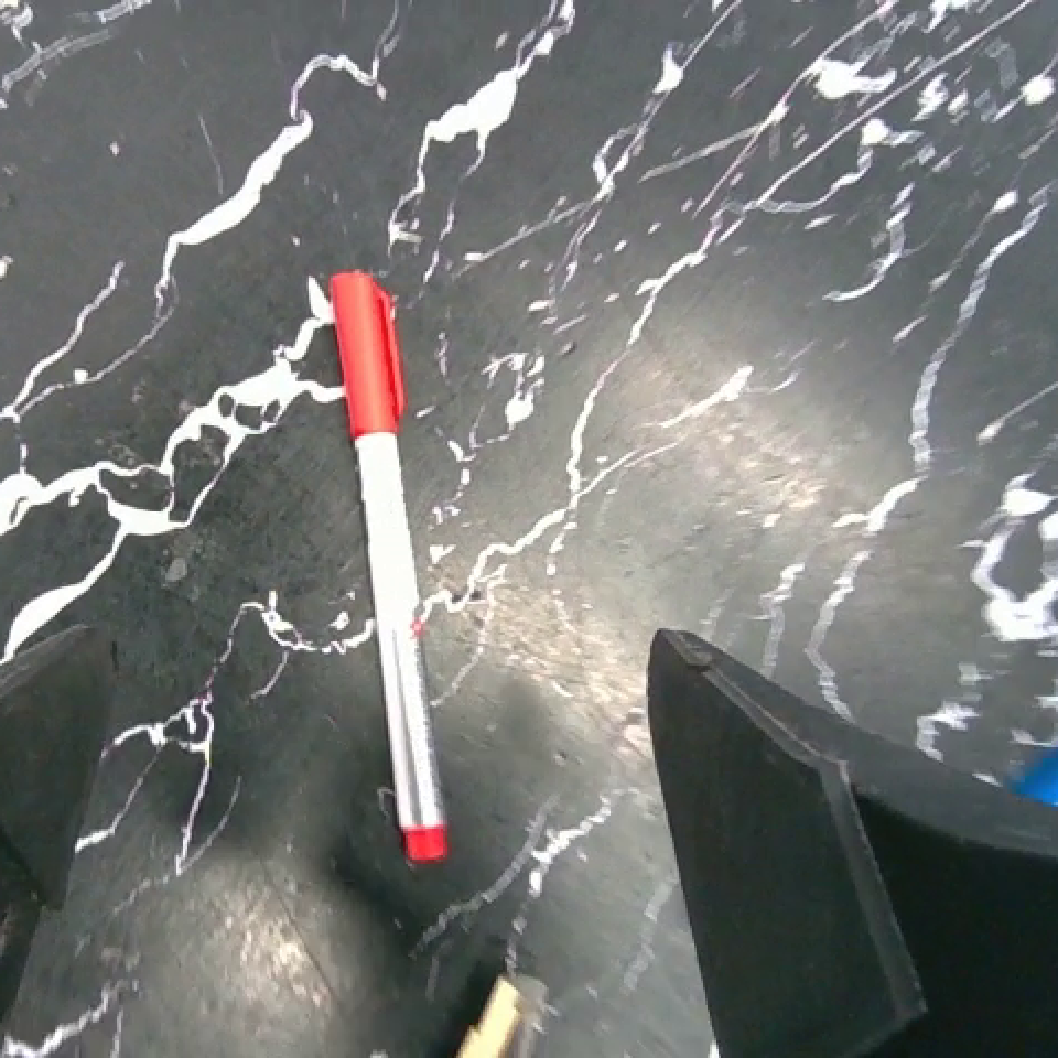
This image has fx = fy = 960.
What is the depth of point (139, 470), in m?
0.238
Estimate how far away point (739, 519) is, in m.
0.239
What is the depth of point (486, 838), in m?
0.225
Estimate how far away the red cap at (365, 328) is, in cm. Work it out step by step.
True span ≈ 3.9 cm
Edge pixels: (357, 273), (380, 430)
Span in the image = √((380 - 357)² + (430 - 273)²) = 159 px
Distance = focal length × true span / span in the image = 960 × 3.9 / 159 = 23.5 cm
